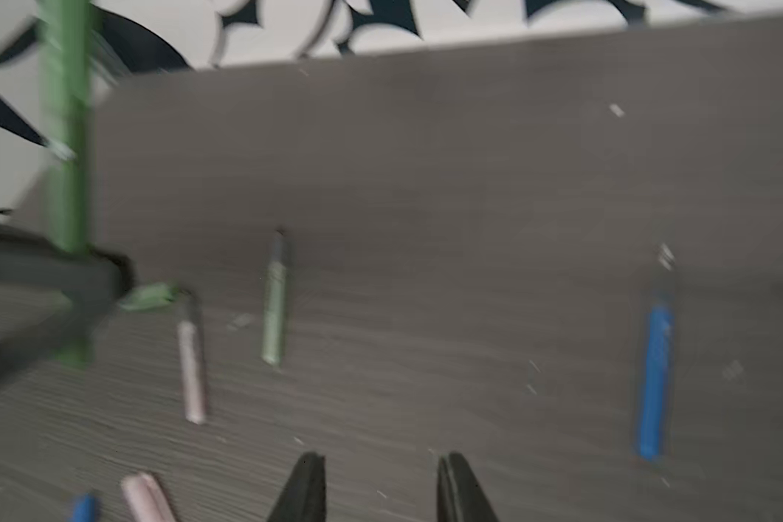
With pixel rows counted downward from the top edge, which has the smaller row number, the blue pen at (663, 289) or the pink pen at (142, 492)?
the blue pen

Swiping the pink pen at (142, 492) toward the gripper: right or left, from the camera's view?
right

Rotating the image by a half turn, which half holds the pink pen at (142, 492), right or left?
right

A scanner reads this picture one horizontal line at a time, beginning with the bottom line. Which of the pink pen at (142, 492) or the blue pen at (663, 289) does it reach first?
the pink pen

